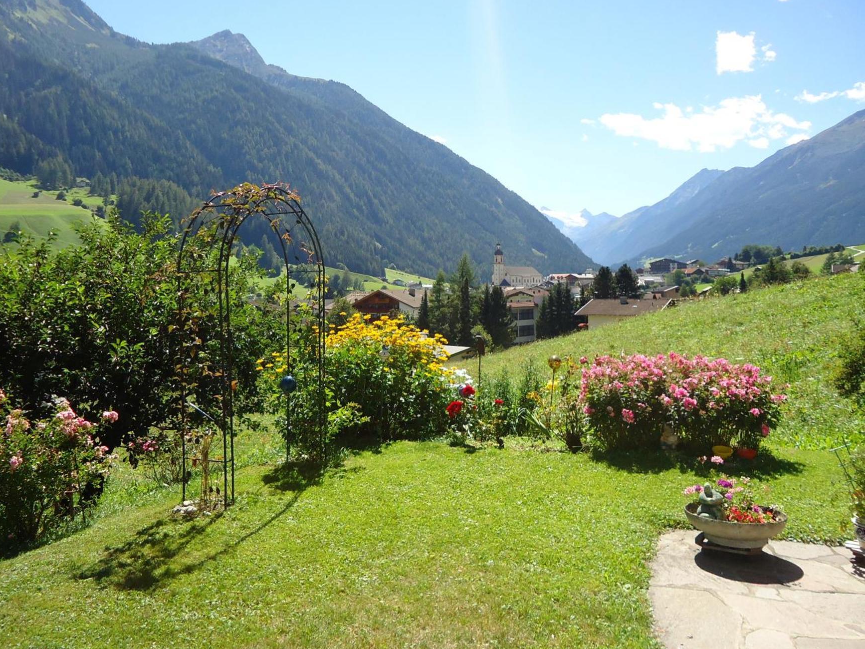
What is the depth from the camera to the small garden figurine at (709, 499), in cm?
511.7
